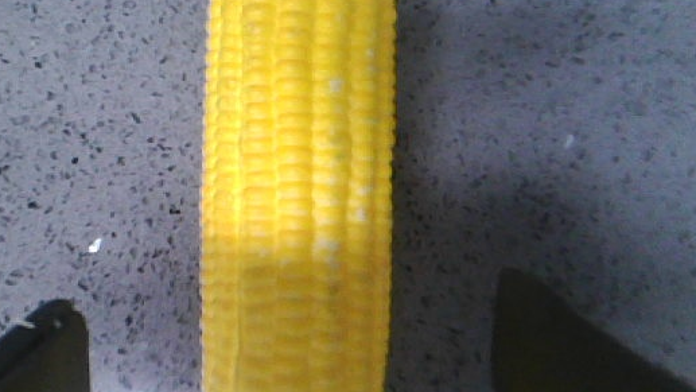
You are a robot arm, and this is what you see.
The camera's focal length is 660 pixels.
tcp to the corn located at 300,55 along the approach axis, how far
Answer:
2.1in
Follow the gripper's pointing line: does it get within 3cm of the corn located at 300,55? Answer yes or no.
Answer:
No
